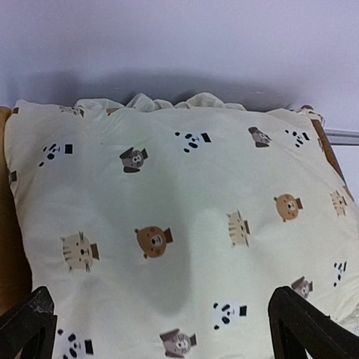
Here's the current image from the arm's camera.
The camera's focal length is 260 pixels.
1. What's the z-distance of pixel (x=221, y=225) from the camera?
20.4 cm.
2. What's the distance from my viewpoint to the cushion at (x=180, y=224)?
19.6 cm.
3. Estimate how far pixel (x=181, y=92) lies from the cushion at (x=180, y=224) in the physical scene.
27.4 cm.
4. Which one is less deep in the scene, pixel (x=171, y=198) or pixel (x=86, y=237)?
Pixel (x=86, y=237).
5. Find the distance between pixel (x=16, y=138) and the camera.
21.3 cm.
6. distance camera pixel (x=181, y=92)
40.4 cm.
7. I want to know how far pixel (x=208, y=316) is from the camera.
18.2 cm.
